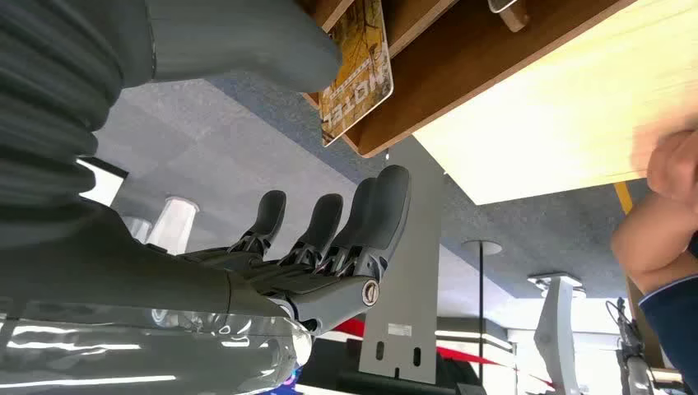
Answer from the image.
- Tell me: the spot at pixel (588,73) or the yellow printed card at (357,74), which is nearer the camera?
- the yellow printed card at (357,74)
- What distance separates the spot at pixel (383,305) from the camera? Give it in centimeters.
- 92.9 cm
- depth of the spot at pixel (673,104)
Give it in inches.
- 11.2 in
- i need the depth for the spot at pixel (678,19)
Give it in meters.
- 0.226 m
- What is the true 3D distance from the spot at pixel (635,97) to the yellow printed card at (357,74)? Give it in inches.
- 10.3 in
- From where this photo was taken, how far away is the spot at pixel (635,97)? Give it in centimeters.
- 28.2 cm
